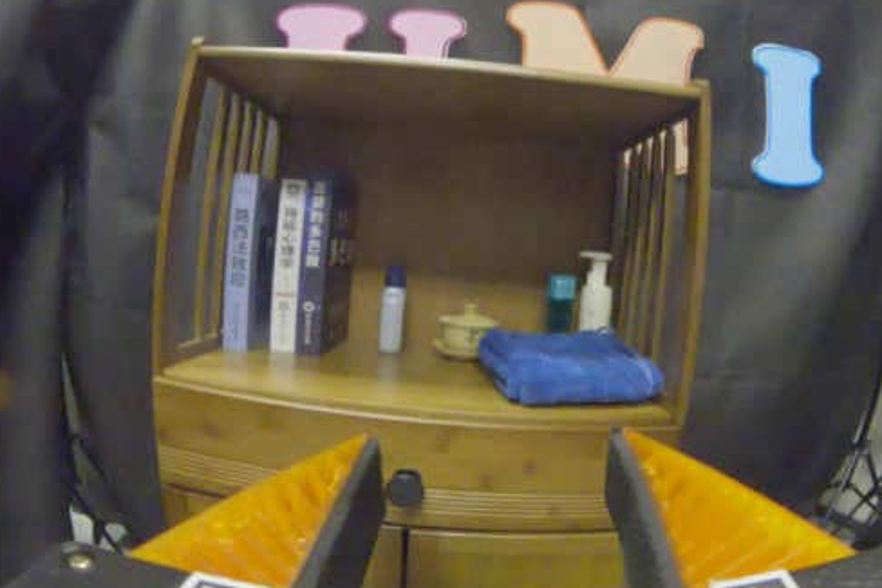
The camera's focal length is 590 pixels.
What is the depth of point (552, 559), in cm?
54.3
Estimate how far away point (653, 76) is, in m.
1.00
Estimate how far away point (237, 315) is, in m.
0.70
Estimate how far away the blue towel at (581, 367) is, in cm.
65.8
